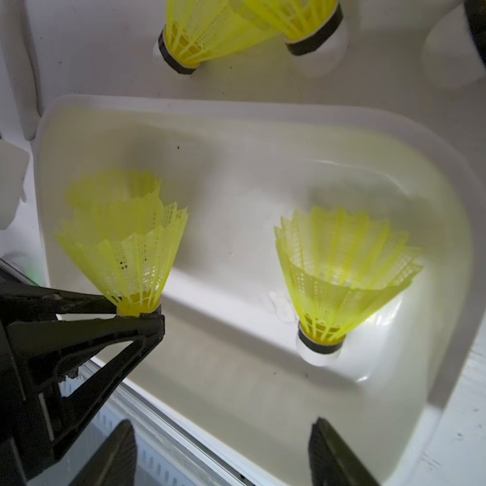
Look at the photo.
Aligning the TCP with the shuttlecock near <339, 293> requires a shift to the right.
